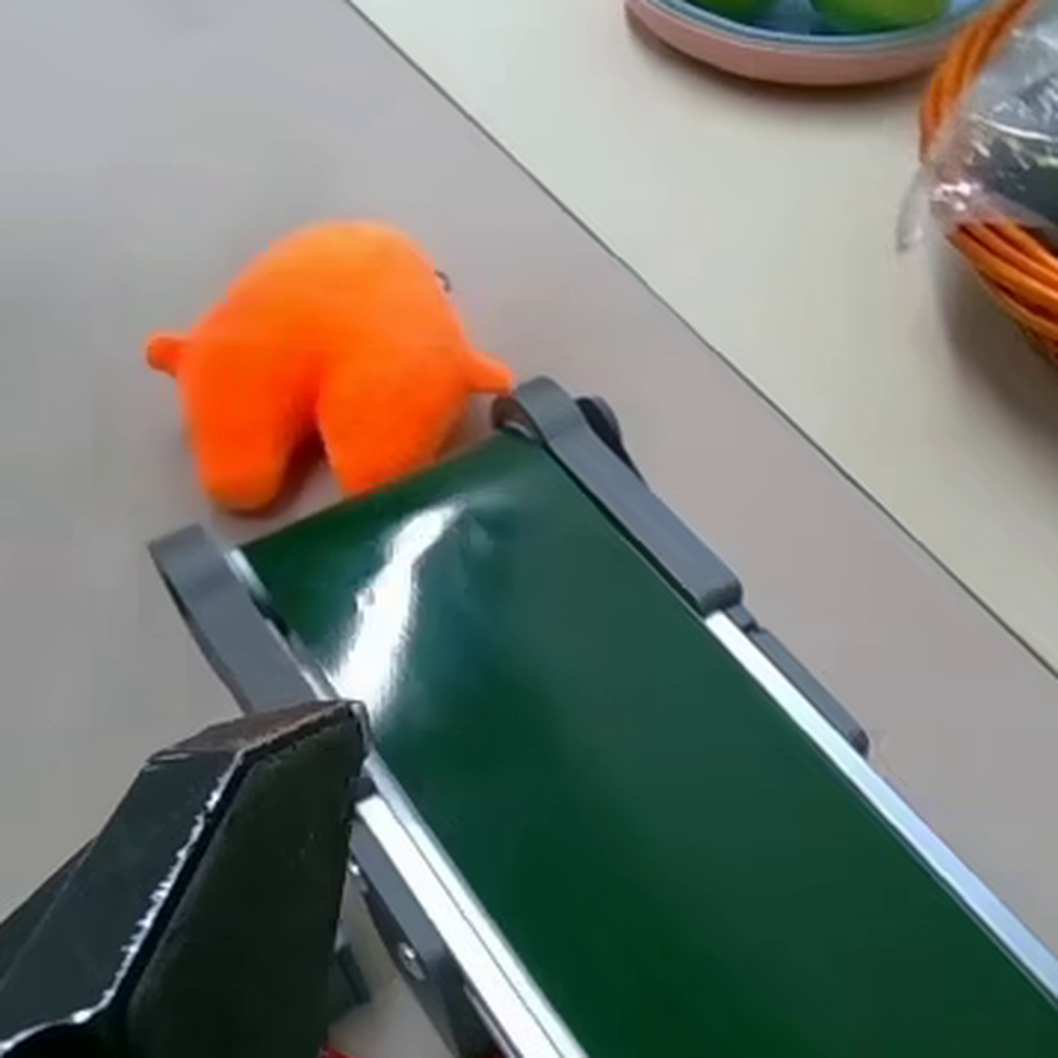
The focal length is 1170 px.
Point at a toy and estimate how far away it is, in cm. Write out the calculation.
Pixel: (335, 335)
Endpoints: (200, 461), (445, 286)
Size in pixels = √((445 − 200)² + (461 − 286)²) = 301 px
Actual size ≈ 9.2 cm
Distance = focal length × actual size / size in pixels = 1170 × 9.2 / 301 = 35.8 cm
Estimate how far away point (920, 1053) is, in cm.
20.9
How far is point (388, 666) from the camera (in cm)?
25.5
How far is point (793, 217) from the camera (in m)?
0.457
